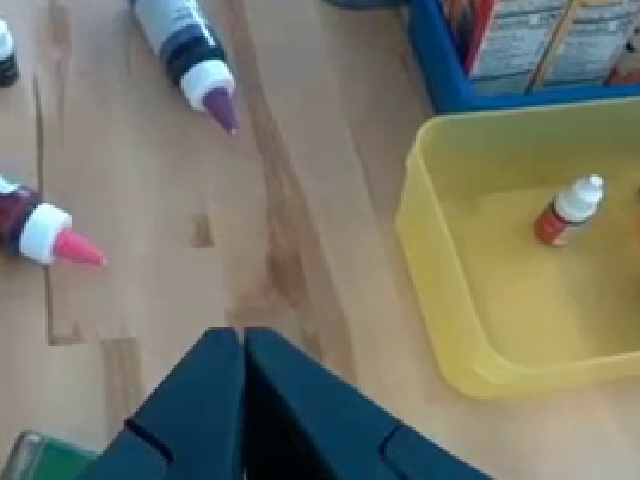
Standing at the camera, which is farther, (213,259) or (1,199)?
(213,259)

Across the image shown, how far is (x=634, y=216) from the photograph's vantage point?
455mm

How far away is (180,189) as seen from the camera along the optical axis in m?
0.408

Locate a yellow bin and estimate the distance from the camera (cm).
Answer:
[497, 290], 41.7 cm

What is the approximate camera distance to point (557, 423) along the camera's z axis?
390mm

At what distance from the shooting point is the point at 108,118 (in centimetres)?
42.0

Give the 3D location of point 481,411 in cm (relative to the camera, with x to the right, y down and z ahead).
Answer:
(7.4, 8.1, 38.4)

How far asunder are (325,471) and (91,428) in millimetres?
302

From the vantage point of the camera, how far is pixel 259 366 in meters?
0.091

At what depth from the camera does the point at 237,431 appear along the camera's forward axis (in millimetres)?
75

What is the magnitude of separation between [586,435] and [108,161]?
27.2 centimetres

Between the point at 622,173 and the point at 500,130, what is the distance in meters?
0.101

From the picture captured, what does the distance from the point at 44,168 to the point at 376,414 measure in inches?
14.09

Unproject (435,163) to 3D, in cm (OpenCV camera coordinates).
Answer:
(5.5, -3.8, 40.3)

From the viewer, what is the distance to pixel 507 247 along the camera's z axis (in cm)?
43.0

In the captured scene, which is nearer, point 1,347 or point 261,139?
point 1,347

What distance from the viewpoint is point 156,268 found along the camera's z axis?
0.385 m

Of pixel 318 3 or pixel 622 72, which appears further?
pixel 318 3
